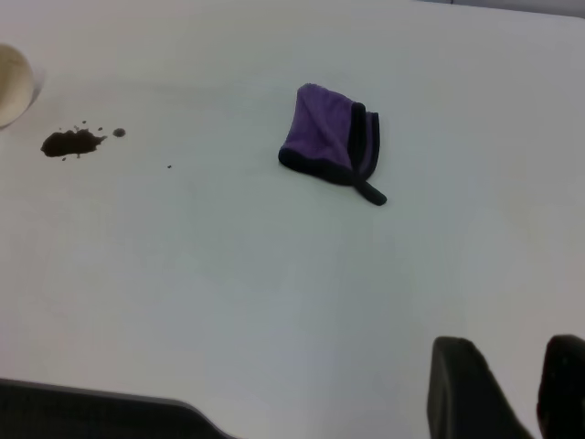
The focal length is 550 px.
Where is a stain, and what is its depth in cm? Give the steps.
Pixel: (82, 142)
Endpoints: (43, 143), (101, 143)
Apparent size = 101 - 43 = 58 px
True size ≈ 6.2 cm
Depth = focal length * true size / apparent size = 550 * 6.2 / 58 = 58.8 cm
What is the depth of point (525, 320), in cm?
51.1
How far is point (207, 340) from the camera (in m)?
0.497
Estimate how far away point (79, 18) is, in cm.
72.3
